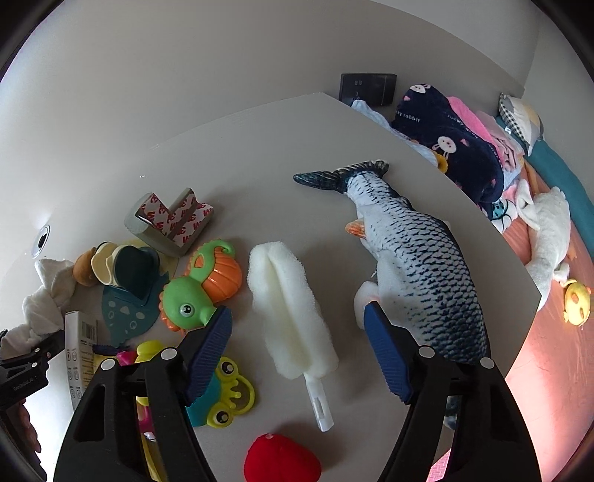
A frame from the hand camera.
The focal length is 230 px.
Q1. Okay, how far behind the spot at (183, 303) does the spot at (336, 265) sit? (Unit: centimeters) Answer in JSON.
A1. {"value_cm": 4.6}

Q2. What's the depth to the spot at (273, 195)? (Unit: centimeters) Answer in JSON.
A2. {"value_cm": 21.5}

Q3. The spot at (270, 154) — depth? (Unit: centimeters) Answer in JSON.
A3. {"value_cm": 25.1}

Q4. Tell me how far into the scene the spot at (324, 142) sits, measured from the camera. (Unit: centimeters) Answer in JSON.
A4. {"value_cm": 26.3}

